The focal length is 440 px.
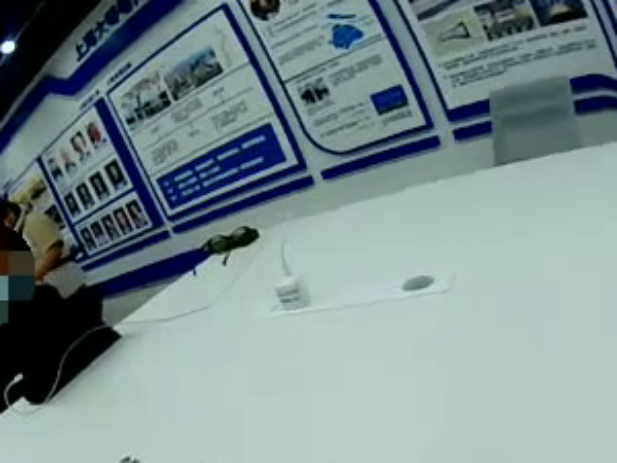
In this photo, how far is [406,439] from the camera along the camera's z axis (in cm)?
26.8

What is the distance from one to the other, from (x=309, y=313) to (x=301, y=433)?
24.0cm

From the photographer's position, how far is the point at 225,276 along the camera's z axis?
912 millimetres

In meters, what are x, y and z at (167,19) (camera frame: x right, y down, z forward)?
(-0.796, -1.377, 2.405)

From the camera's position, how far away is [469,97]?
1.966 metres

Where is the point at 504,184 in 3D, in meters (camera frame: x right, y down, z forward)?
(0.397, -0.108, 0.808)

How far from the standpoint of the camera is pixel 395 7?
1921 millimetres

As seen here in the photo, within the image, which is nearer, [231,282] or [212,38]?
[231,282]

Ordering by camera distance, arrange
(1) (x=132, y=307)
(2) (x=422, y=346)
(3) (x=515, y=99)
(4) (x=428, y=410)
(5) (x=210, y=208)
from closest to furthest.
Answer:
(4) (x=428, y=410) → (2) (x=422, y=346) → (3) (x=515, y=99) → (5) (x=210, y=208) → (1) (x=132, y=307)

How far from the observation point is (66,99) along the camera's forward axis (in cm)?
299.1

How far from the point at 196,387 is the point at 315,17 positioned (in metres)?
2.104

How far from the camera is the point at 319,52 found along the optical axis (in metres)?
2.173

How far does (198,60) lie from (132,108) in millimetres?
672

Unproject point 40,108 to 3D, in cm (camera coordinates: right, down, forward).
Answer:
(-222.7, -118.8, 314.0)

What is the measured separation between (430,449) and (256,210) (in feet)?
8.339

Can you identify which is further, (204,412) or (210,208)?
(210,208)

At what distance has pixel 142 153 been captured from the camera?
9.520ft

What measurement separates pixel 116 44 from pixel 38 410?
2.758 metres

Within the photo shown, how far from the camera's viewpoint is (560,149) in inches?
55.49

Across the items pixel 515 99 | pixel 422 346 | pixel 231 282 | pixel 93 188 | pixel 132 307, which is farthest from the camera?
pixel 132 307

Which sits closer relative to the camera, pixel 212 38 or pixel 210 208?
pixel 212 38

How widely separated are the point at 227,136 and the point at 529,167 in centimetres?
204.1

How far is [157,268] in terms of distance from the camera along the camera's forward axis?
131.06 inches
